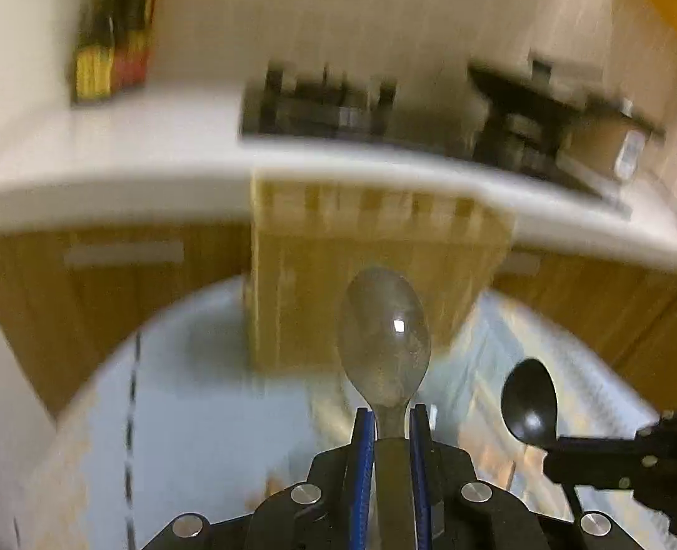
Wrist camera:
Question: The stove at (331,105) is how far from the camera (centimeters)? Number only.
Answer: 58.4

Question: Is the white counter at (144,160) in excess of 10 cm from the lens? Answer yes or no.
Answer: yes

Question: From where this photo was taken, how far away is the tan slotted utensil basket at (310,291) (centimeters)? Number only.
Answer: 25.8

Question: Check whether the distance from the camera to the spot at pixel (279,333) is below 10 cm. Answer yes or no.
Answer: no

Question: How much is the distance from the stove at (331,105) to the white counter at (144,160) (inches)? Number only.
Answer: 13.6

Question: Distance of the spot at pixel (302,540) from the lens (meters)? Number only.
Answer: 0.066

